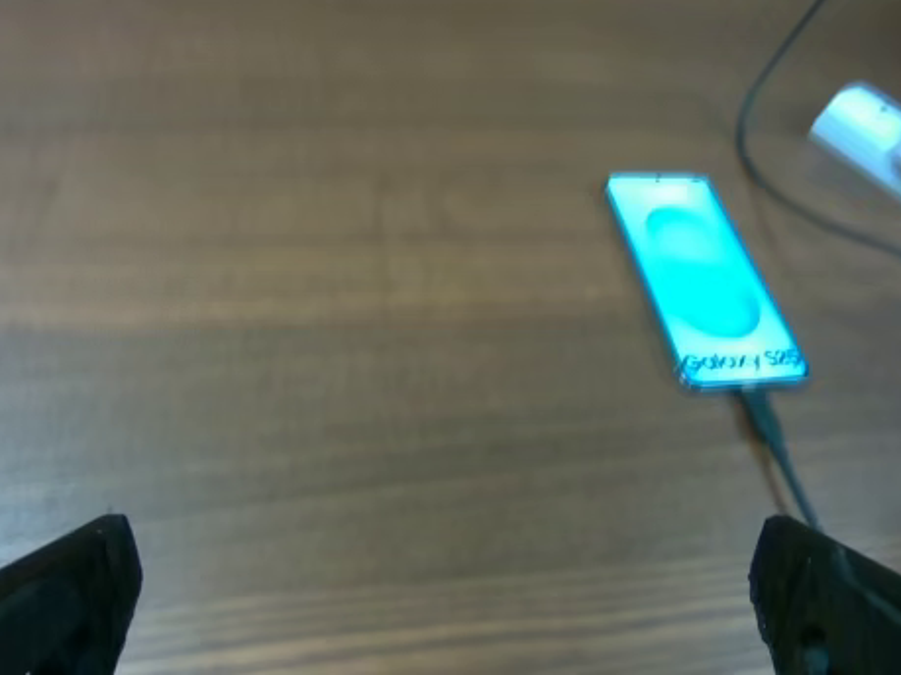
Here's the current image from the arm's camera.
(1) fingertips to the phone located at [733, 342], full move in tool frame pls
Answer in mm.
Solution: right: 140 mm / down: 76 mm / forward: 210 mm
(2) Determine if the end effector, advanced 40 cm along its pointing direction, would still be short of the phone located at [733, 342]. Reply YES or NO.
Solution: NO
